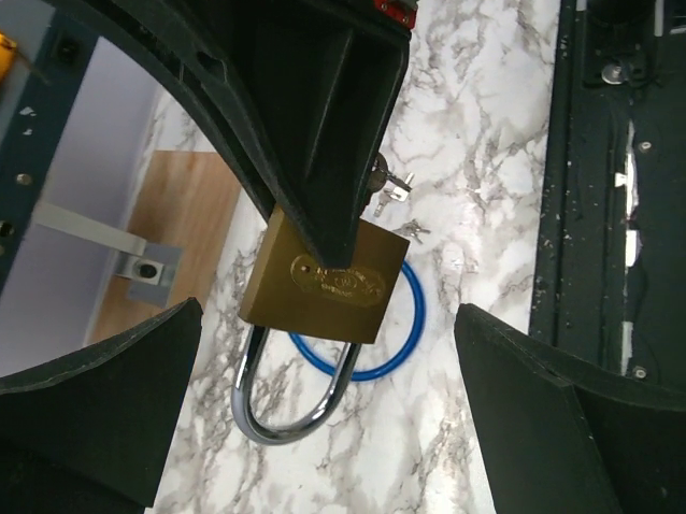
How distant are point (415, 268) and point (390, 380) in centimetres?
14.0

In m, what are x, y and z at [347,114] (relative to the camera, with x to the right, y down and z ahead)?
(0.002, -0.050, 0.147)

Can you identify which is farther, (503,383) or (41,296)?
(41,296)

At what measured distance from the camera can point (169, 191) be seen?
73.6 centimetres

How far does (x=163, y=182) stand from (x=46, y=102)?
13.95 inches

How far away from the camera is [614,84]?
482 mm

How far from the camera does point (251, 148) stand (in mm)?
130

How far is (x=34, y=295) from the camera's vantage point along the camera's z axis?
2.218 feet

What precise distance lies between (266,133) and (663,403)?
11.4 centimetres

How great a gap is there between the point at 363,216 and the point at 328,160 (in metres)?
0.43

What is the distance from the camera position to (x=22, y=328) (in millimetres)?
663

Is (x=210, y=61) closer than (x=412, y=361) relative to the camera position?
Yes

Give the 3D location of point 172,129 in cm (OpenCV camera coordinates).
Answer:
(-32.1, -24.0, 79.5)

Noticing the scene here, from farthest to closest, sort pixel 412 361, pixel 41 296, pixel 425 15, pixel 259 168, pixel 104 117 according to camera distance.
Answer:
pixel 104 117
pixel 41 296
pixel 425 15
pixel 412 361
pixel 259 168

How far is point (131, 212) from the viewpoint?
30.37 inches

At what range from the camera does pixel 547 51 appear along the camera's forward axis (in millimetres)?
529

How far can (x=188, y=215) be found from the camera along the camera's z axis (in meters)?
0.70

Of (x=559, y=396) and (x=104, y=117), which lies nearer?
(x=559, y=396)

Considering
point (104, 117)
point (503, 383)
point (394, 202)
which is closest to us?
point (503, 383)

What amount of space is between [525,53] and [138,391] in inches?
23.65

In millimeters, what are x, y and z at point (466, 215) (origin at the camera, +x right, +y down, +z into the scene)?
(152, -51, 518)

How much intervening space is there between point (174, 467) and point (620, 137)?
2.358 ft

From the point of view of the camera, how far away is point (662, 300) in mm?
412
